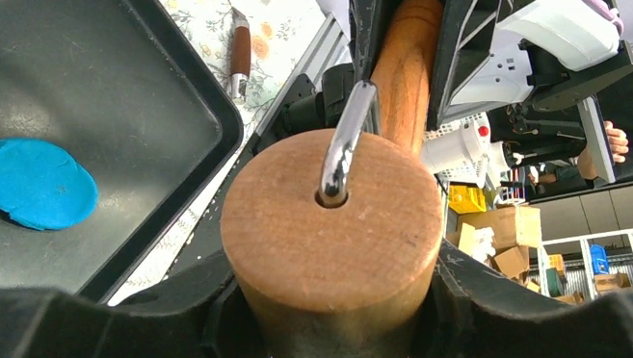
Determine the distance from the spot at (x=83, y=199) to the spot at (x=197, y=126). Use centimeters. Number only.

16.1

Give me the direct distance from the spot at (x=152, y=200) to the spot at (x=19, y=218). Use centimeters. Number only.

11.3

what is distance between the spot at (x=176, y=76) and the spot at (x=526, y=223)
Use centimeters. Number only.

351.4

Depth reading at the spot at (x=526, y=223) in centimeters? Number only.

336.6

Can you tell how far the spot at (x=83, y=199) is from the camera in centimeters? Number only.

35.1

